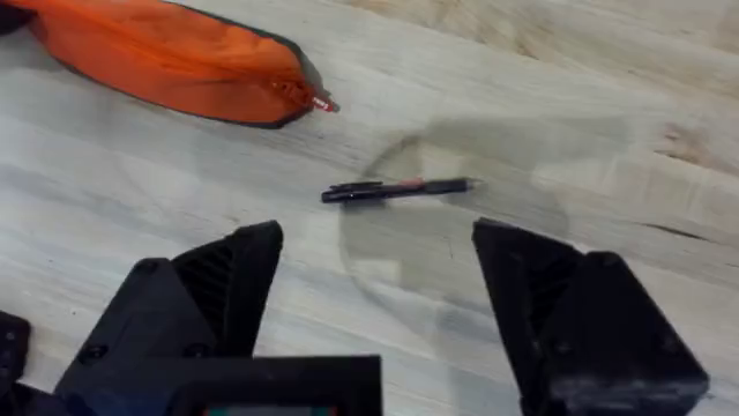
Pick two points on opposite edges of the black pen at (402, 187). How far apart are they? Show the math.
True size ~ 13.8 cm
Opposite edges: (322, 194), (478, 182)
Apparent size = sqrt((478 - 322)**2 + (194 - 182)**2) = 156 px
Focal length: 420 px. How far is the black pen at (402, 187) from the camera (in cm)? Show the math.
Distance from the camera = focal length * true size / apparent size = 420 * 13.8 / 156 = 37.2 cm
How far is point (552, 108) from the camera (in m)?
0.35
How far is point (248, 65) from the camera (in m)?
0.30
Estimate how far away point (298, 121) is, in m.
0.38
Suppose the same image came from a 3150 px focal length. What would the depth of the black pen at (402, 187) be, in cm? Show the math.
Distance from the camera = focal length * true size / apparent size = 3150 * 13.8 / 156 = 278.7 cm
